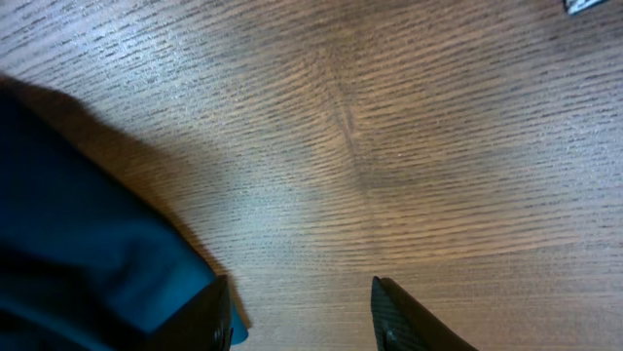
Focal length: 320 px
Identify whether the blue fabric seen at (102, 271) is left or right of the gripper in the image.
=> left
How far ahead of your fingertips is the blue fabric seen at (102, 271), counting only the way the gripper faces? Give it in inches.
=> 2.4 in
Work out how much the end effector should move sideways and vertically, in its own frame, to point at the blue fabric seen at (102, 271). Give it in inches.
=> left: 4.5 in / down: 1.9 in
